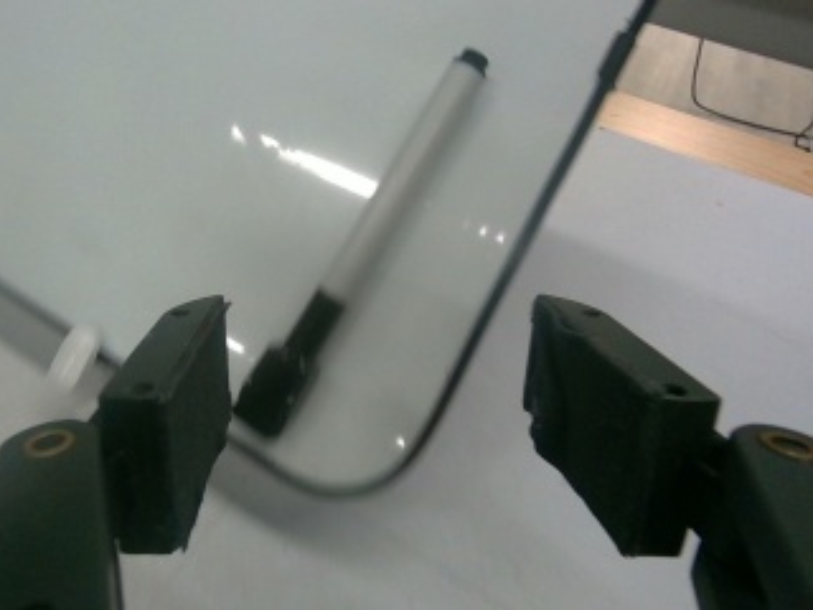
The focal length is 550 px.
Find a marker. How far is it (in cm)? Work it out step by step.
Location: (283, 372)
Opposite edges: (252, 425), (476, 52)
Size in the image = √((476 − 252)² + (425 − 52)²) = 435 px
Actual size ≈ 12.3 cm
Distance = focal length × actual size / size in the image = 550 × 12.3 / 435 = 15.6 cm
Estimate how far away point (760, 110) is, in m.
1.676
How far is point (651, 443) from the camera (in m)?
0.070
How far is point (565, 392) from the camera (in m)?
0.088
